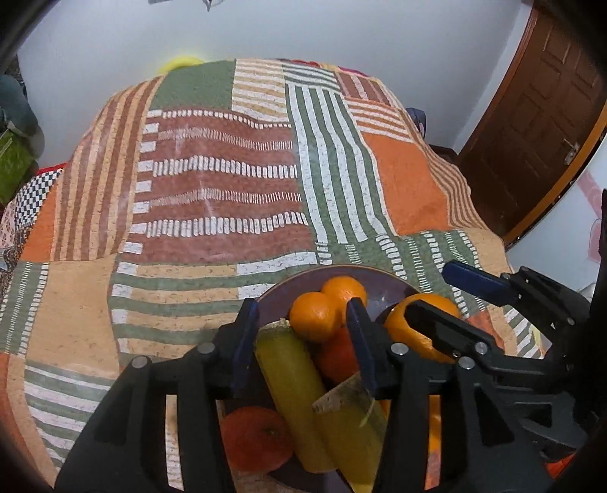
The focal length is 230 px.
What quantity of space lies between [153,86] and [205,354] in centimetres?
34.7

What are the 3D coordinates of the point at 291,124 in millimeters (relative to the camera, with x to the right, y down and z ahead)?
(-18, -164, 288)

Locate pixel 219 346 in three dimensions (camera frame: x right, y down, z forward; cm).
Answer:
(-3.3, 3.9, 8.0)

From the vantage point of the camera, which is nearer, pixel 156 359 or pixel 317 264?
pixel 156 359

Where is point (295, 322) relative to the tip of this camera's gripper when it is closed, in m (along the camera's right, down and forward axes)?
(-0.005, 0.015, 0.013)

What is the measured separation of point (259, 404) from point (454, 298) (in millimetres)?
211

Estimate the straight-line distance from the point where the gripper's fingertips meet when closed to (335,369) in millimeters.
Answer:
49

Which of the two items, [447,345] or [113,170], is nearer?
[447,345]

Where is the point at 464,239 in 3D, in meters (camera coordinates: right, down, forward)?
(0.219, -0.008, 0.264)

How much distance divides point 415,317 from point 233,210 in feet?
0.62

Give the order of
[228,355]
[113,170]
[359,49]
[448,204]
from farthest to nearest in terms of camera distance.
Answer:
1. [359,49]
2. [448,204]
3. [113,170]
4. [228,355]

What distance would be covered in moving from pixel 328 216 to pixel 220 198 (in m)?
0.12

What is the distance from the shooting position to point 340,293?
0.533 ft

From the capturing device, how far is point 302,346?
14.3cm

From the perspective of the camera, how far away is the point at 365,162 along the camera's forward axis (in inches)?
11.41

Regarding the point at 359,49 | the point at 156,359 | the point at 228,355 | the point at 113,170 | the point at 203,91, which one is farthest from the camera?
the point at 359,49

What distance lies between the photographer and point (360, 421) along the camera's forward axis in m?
0.09

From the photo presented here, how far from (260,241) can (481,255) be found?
0.29 m

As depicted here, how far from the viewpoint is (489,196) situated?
146.2 centimetres

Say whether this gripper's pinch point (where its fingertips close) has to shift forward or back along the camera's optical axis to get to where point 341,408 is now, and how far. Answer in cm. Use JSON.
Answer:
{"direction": "back", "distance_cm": 4.0}

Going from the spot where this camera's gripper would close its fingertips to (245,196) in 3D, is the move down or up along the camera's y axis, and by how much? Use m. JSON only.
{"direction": "up", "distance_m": 0.086}

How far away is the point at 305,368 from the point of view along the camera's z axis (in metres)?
0.13

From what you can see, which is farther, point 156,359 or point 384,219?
point 384,219

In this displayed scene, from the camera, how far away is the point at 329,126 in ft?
1.01

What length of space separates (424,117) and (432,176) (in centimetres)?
108.6

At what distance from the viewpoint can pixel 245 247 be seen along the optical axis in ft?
0.71

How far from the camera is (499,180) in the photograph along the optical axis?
133.8 cm
